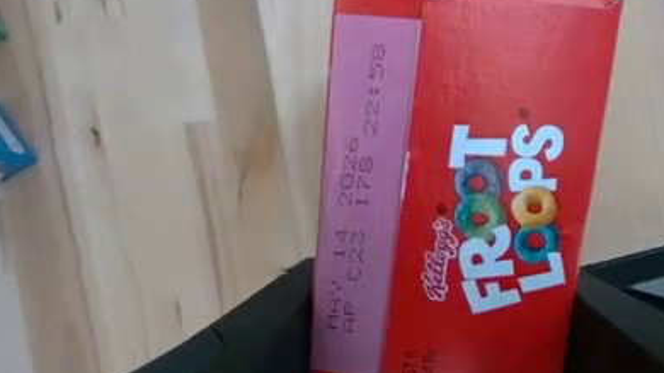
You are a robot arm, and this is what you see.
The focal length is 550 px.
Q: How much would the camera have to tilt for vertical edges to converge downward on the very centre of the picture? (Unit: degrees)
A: 9
